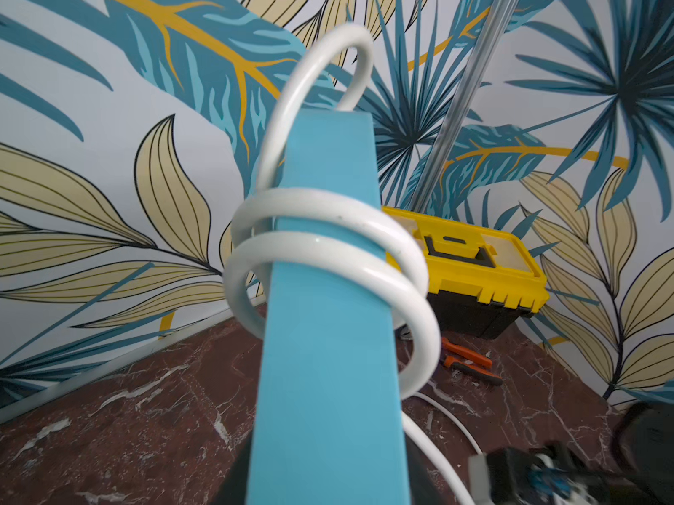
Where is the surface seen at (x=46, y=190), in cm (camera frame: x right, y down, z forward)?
(-30.5, -6.2, 28.4)

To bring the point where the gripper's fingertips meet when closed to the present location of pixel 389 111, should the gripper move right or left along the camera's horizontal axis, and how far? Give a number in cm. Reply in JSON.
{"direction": "right", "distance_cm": 10.8}

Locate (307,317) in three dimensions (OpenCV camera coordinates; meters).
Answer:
(-0.007, 0.014, 0.066)

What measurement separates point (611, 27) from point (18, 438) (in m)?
1.049

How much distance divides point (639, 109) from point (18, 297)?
93.8cm

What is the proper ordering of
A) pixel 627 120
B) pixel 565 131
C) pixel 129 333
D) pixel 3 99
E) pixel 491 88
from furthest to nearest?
pixel 491 88 > pixel 565 131 > pixel 627 120 > pixel 129 333 > pixel 3 99

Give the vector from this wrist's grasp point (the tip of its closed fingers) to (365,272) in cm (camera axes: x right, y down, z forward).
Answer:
(1.0, -4.6, -2.8)

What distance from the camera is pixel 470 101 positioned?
0.680 meters

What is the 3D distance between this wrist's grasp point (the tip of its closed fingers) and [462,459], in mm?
488

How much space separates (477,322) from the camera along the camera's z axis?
604mm

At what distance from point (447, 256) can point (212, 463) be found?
0.480 metres

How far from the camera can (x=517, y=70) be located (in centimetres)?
60.2

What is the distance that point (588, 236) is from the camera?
0.586 meters

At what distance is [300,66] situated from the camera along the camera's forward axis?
0.086 meters

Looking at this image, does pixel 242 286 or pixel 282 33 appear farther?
pixel 282 33

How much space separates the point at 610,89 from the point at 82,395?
964mm

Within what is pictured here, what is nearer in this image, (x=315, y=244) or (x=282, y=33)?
(x=315, y=244)

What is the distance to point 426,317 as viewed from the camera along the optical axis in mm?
72

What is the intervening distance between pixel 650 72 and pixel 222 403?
0.837 m

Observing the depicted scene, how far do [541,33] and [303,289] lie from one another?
751 millimetres

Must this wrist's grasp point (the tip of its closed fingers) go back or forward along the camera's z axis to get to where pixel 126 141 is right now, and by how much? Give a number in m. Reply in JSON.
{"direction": "forward", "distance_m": 0.213}

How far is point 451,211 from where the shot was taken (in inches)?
31.11

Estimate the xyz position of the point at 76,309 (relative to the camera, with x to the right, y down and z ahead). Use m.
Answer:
(-0.355, 0.072, 0.370)

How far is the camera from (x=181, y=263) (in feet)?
1.454

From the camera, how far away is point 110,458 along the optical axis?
0.352m

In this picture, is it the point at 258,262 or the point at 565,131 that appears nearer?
the point at 258,262

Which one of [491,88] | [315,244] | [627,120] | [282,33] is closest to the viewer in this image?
[315,244]
